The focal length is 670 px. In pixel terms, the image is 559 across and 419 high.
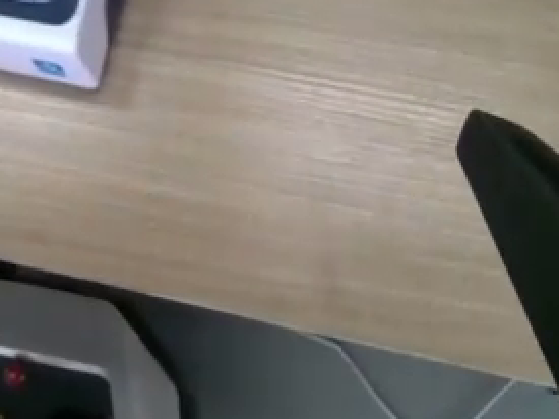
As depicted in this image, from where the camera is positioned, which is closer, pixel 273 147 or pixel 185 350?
pixel 273 147

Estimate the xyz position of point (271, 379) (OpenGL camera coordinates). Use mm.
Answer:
(-17, -268, -1088)

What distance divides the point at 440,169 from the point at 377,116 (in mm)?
43

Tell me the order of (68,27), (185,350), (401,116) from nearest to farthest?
(68,27) < (401,116) < (185,350)

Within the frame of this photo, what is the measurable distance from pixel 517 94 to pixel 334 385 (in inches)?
30.98

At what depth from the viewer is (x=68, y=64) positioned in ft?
1.111

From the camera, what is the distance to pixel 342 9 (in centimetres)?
38.6

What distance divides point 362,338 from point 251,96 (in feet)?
0.470

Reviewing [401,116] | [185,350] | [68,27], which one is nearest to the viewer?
[68,27]

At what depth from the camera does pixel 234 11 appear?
38.4 cm

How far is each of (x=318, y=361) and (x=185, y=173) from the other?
776 millimetres

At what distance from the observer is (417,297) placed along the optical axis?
0.367m

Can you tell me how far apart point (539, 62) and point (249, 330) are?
0.784 m

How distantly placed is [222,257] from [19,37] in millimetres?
160

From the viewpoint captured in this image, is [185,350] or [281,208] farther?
[185,350]

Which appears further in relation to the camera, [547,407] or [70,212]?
[547,407]

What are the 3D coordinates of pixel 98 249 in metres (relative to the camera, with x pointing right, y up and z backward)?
(-0.101, -0.022, -0.364)

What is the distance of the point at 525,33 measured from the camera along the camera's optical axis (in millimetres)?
387

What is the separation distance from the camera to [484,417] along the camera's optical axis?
1098 mm

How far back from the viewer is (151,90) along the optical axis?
377 millimetres

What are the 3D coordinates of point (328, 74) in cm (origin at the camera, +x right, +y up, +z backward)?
(2.6, 7.6, -38.1)

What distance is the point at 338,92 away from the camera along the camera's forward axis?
14.95 inches

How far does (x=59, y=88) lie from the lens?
375 millimetres
